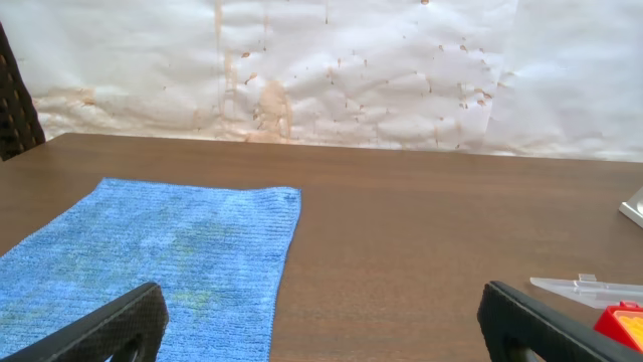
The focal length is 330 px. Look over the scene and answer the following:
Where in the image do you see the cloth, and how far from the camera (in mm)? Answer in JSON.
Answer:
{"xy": [151, 241], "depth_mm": 362}

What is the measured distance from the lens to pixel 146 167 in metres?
0.519

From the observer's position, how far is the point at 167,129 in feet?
2.042

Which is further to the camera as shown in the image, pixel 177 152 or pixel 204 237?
pixel 177 152

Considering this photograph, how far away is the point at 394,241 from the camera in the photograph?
38.2 cm

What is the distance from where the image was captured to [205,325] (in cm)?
27.4

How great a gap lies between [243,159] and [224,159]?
3.2cm

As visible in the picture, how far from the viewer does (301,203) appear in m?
0.444

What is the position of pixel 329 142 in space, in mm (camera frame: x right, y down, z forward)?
(28, -75, 618)

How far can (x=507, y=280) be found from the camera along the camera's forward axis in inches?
13.16

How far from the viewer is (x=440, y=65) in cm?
54.6

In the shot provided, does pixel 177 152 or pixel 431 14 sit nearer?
pixel 431 14

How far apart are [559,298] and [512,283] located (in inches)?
1.56

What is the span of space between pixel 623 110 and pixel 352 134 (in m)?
0.471

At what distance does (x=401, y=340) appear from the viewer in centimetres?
27.2

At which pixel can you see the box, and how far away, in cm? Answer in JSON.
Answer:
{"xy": [622, 321], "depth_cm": 22.6}

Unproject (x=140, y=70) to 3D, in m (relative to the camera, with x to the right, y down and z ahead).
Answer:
(-0.310, -0.198, 0.576)

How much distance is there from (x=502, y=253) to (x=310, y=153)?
338mm

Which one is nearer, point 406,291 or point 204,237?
point 406,291
